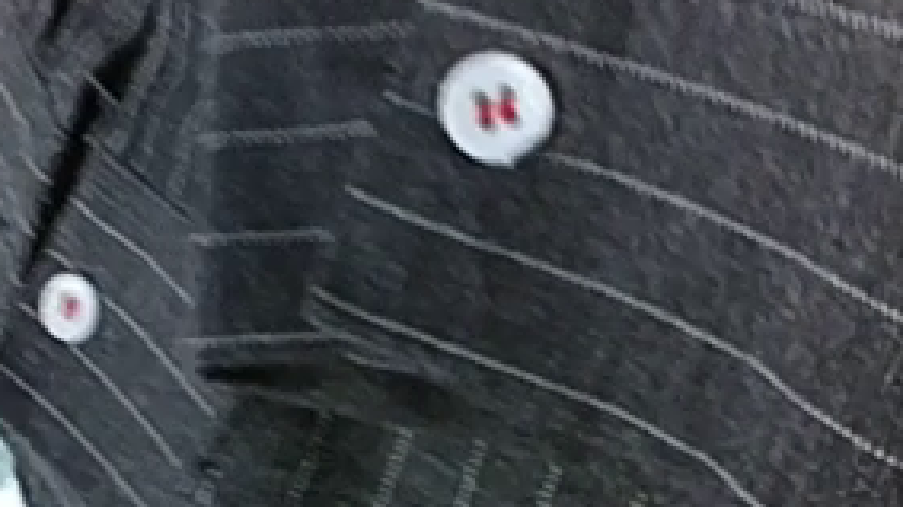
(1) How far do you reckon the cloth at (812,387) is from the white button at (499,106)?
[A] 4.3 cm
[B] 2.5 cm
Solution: [A]
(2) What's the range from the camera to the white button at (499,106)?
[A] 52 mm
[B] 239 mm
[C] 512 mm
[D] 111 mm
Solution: [D]
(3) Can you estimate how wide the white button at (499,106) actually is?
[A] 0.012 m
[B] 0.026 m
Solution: [A]
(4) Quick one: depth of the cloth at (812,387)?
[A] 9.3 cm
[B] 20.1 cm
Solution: [A]
